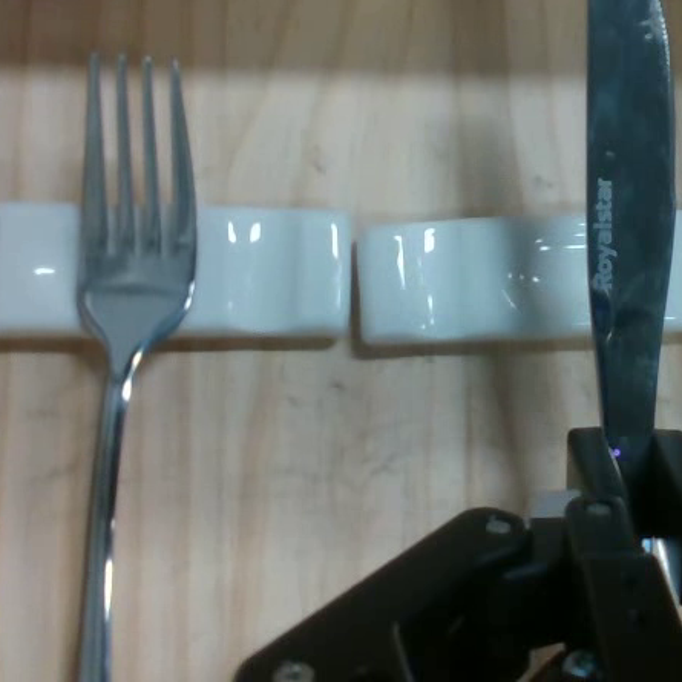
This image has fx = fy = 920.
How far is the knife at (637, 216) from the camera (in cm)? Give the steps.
Physical span ≈ 1.6 cm
Opposite edges: (587, 216), (673, 216)
Span in the image = 673 − 587 = 86 px
Distance = focal length × physical span / span in the image = 920 × 1.6 / 86 = 17.1 cm
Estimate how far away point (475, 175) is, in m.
0.259
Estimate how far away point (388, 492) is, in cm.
24.0
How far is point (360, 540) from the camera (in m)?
0.237
